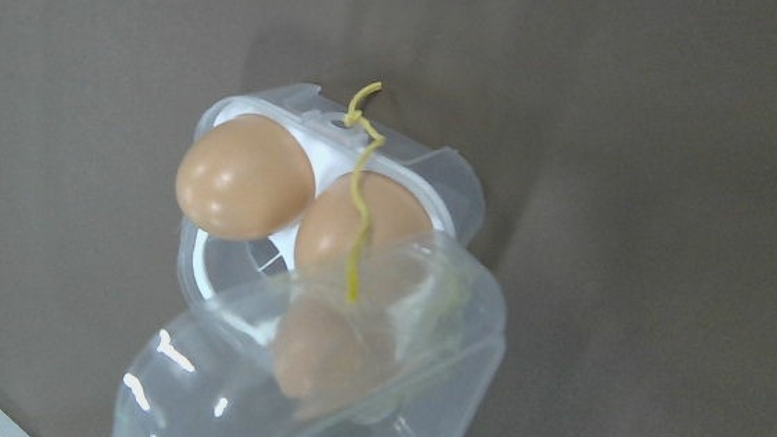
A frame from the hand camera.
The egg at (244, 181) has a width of 42 millimeters.
